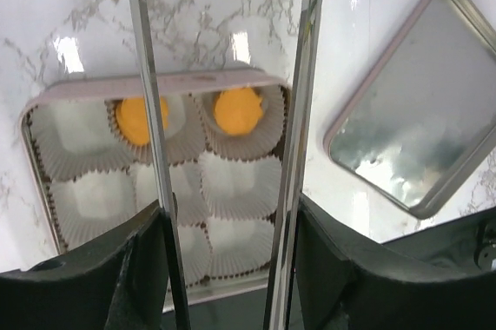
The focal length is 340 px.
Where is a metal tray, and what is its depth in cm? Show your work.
Position in the image: (426, 115)
Edge pixels: (377, 189), (490, 27)
Size in pixels = √((490 - 377)² + (189 - 27)²) = 198 px
True size ≈ 19.0 cm
Distance = focal length × true size / size in pixels = 340 × 19.0 / 198 = 32.6 cm
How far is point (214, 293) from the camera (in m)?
0.30
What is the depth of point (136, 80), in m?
0.25
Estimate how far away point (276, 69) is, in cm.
28.7
